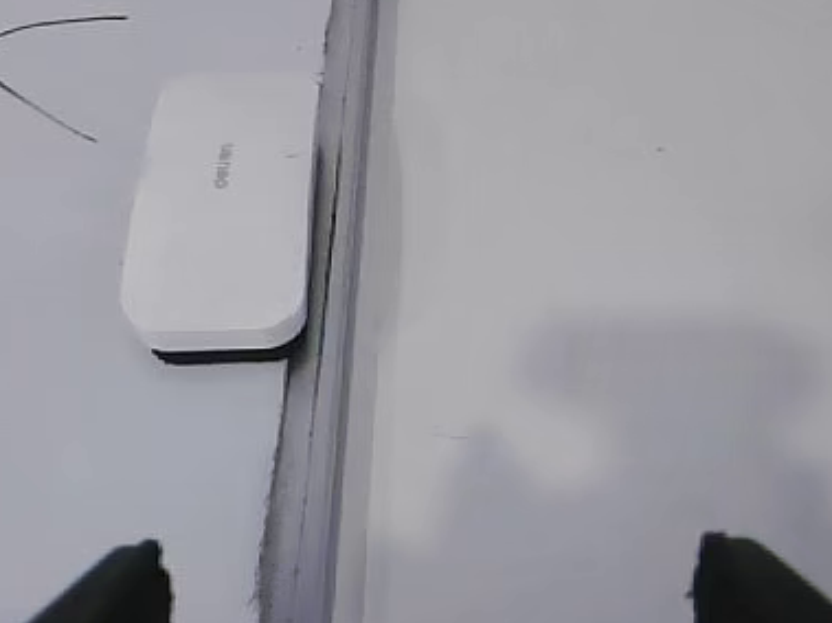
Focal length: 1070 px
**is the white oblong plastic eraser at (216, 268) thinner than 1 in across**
no

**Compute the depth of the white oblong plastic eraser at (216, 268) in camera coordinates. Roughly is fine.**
36 cm

